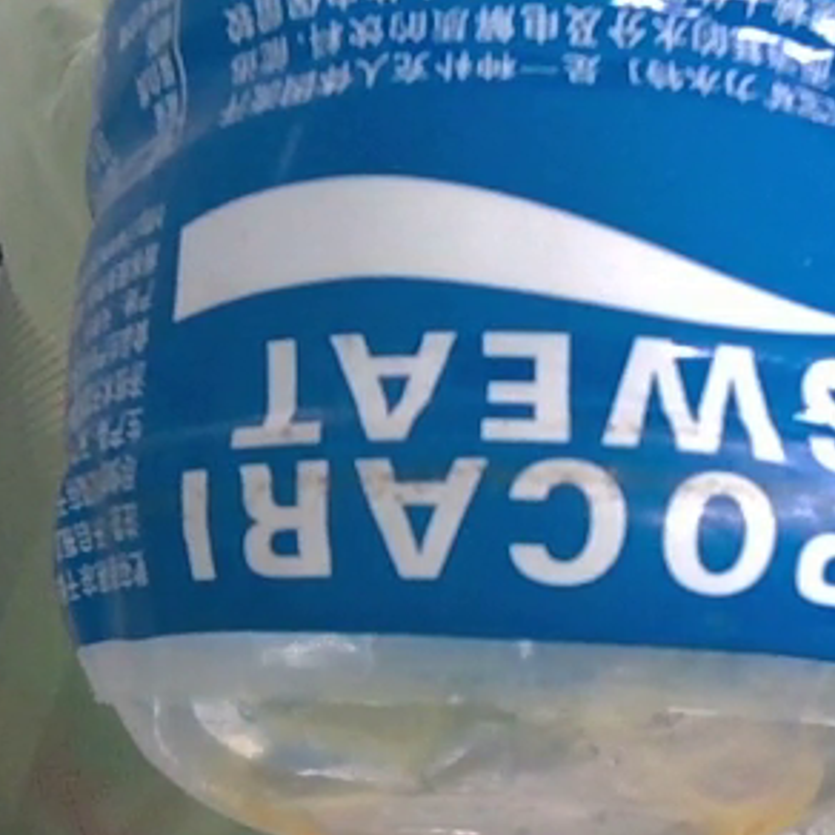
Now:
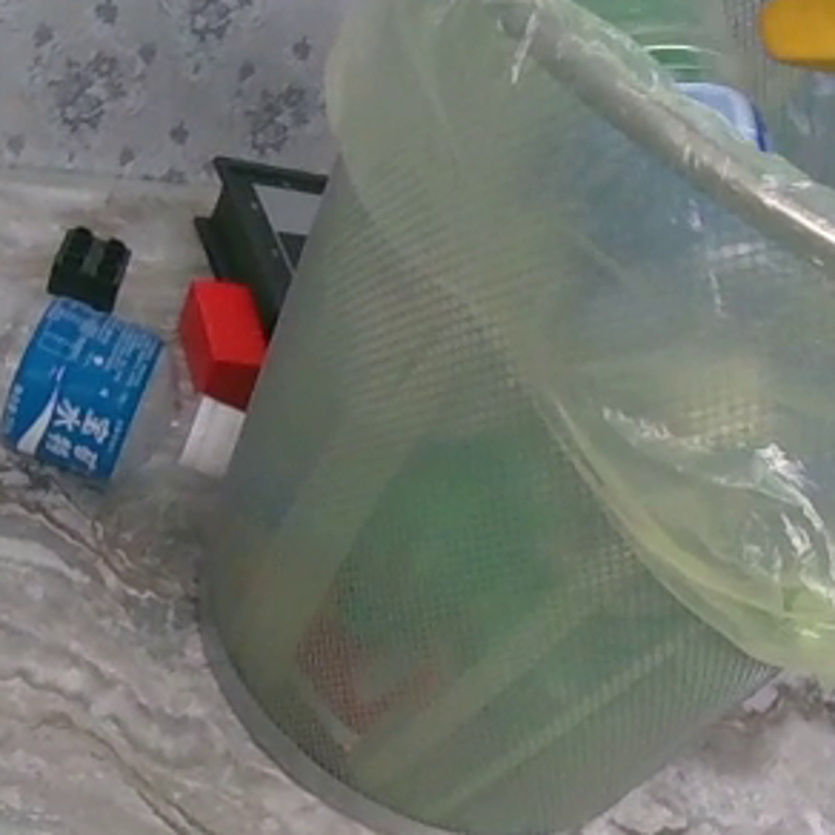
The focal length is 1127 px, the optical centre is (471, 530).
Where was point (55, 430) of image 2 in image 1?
out of view
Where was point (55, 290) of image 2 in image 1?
out of view
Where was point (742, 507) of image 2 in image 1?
hidden
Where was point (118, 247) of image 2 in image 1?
out of view
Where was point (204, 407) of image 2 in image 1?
out of view
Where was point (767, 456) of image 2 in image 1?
hidden
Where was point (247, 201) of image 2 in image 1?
out of view
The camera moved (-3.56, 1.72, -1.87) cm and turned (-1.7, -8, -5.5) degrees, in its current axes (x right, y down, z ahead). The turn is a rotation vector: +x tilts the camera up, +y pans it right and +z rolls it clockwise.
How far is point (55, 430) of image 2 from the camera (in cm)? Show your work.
In image 1: out of view, so can't triangulate
Depth by eye ≈ 43.3 cm
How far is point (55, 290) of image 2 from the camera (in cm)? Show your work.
In image 1: out of view, so can't triangulate
Depth by eye ≈ 53.3 cm
